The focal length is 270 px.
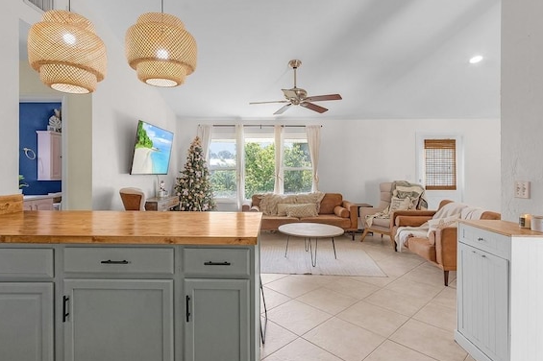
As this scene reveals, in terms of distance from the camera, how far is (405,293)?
299 centimetres

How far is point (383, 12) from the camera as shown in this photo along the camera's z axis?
316 cm

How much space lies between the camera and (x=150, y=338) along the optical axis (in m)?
1.36

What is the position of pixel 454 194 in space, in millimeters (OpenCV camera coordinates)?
(4154, 316, 6314)

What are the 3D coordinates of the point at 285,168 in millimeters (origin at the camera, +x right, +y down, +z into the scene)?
(325, -288, 6343)

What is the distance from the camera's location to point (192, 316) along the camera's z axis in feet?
4.43

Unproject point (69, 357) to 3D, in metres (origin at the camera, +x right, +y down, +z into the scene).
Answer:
(-1.06, 0.93, 1.34)

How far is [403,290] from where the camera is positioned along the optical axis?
120 inches

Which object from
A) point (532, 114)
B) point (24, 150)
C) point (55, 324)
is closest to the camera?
point (55, 324)

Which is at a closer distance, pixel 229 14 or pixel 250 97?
pixel 229 14

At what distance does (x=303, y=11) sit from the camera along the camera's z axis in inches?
123

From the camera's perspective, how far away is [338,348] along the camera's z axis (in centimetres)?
201

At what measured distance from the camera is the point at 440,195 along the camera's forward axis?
6.30 m

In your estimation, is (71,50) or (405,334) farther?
(405,334)

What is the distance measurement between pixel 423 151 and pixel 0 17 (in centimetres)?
708

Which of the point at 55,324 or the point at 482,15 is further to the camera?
the point at 482,15

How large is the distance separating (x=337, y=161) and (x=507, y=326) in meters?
4.82

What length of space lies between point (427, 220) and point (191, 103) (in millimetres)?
4840

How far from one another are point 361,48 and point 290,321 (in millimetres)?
3636

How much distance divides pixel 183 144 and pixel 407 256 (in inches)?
199

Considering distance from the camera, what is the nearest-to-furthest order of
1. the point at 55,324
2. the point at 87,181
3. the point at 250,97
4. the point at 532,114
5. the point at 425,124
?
the point at 55,324
the point at 532,114
the point at 87,181
the point at 250,97
the point at 425,124

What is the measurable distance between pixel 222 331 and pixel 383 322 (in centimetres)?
167

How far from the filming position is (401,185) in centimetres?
565
